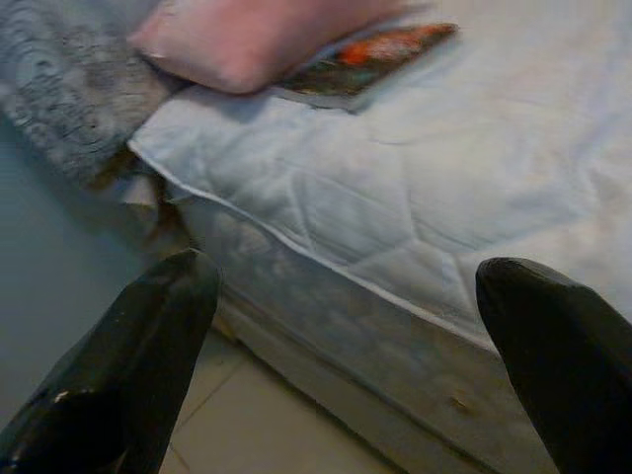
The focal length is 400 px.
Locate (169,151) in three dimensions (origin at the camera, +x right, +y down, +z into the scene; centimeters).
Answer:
(-20.2, -11.5, 56.0)

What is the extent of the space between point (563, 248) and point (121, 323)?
26.5 centimetres

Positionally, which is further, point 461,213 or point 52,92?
point 52,92

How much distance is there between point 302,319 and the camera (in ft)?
1.791

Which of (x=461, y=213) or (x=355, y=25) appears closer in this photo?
(x=461, y=213)

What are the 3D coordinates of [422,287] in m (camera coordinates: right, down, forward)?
(0.082, 0.041, 0.312)

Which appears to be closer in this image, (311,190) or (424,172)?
(424,172)

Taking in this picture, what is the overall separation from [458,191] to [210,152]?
0.327 meters

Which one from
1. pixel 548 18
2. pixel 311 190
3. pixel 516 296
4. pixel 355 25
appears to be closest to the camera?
pixel 516 296

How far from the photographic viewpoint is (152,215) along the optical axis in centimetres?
65.3

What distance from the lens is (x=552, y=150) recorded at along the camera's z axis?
11.60 inches

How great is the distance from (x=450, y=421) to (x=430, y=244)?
0.201 m

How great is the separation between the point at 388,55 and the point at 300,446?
70.5 centimetres

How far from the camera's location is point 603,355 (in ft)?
0.206

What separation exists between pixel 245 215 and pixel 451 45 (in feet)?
1.059

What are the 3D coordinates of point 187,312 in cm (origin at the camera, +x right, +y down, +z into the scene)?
(-2.5, 1.5, 8.0)

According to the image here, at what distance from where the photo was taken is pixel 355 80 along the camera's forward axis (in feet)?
1.491

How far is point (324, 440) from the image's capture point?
78.5 centimetres

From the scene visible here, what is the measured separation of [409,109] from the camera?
0.400 meters

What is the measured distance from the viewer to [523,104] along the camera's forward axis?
0.345 meters

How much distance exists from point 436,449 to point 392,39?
0.509 m

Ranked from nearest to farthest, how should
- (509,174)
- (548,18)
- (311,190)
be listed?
(509,174), (311,190), (548,18)

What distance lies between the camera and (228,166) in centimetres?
49.1
